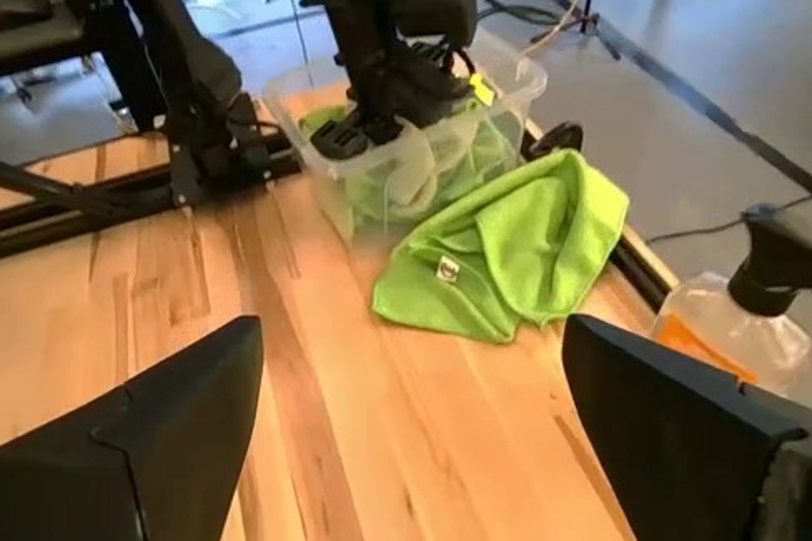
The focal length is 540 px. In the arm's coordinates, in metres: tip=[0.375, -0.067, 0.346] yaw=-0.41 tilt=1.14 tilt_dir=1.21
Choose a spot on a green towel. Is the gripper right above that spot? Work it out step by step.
Green towel: at (498, 263)
Going straight down, the gripper lands: below the picture
Gap right in the picture: about 0.080 m
Gap up in the picture: about 0.304 m
Picture right, in the arm's axes = (cos(yaw), sin(yaw)) = (cos(-0.41), sin(-0.41)) = (0.917, -0.399)
Picture up, in the arm's axes = (-sin(yaw), cos(yaw)) = (0.399, 0.917)
Move = gap right * picture right + gap up * picture up = 0.080 * (0.917, -0.399) + 0.304 * (0.399, 0.917) = (0.195, 0.247) m
Goal = tip + move = (0.375, -0.067) + (0.195, 0.247) = (0.570, 0.180) m
Distance to move = sqrt(0.195^2 + 0.247^2) = 0.315 m
Lined up (within 0.02 m)? 0.315 >= 0.02, so no
